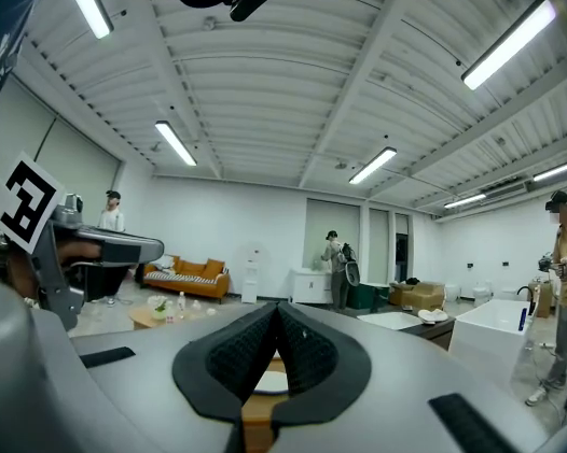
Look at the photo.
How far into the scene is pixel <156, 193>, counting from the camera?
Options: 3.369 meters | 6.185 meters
3.369 meters

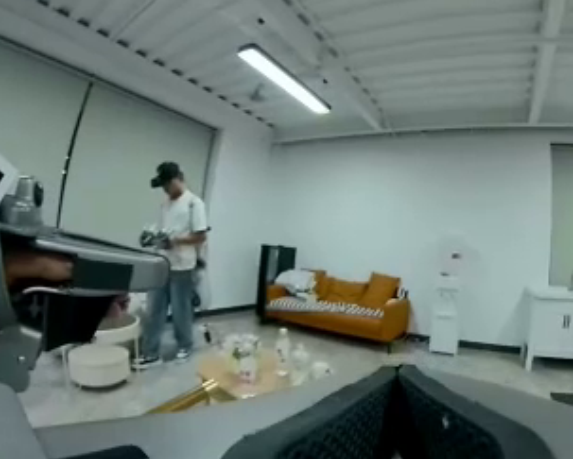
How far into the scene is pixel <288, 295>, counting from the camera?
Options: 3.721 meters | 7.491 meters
3.721 meters

